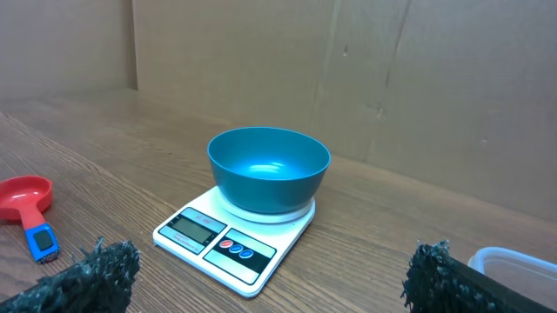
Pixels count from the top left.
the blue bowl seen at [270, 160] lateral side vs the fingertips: left
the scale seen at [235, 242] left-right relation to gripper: left
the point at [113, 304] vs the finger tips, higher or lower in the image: lower
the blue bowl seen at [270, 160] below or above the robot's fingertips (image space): above
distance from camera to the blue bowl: 47cm
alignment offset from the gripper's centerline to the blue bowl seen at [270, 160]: 1cm to the left and 13cm down
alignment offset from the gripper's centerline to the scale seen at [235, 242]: 5cm to the left and 16cm down
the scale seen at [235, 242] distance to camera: 34cm
